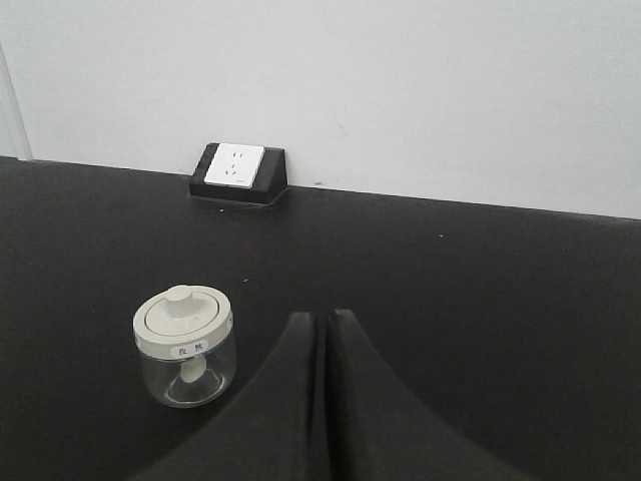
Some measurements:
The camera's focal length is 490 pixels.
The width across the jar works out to 0.08 metres.
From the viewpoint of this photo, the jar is 0.40 metres away.
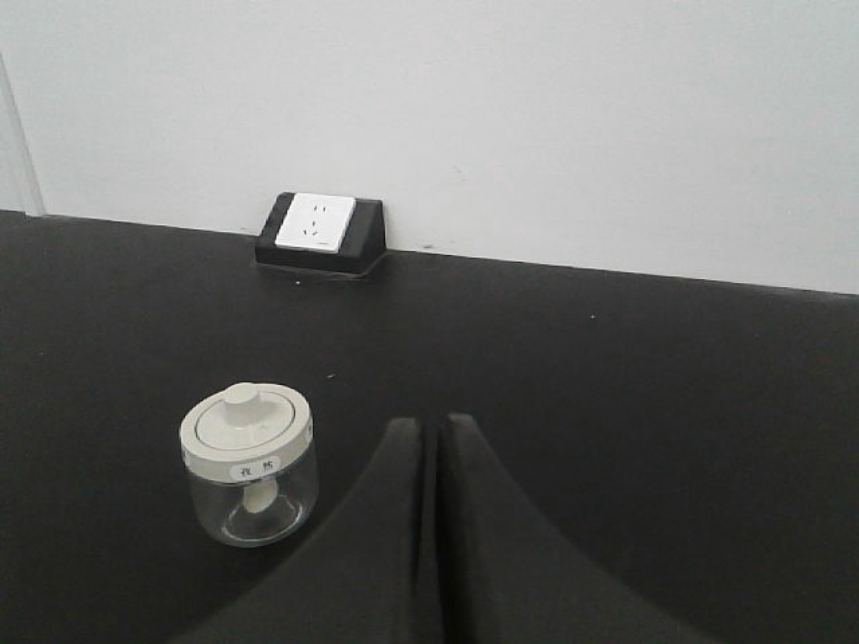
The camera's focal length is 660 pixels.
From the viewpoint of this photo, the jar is 0.40 metres away.
